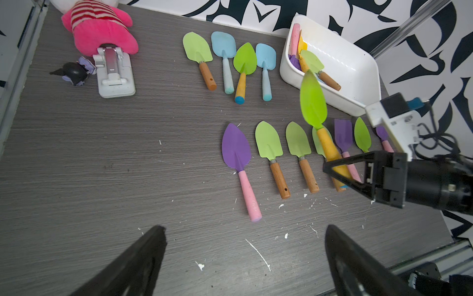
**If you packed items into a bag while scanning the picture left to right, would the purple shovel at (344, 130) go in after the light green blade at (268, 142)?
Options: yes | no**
yes

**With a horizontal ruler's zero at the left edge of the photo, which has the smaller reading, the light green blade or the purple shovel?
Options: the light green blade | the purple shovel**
the light green blade

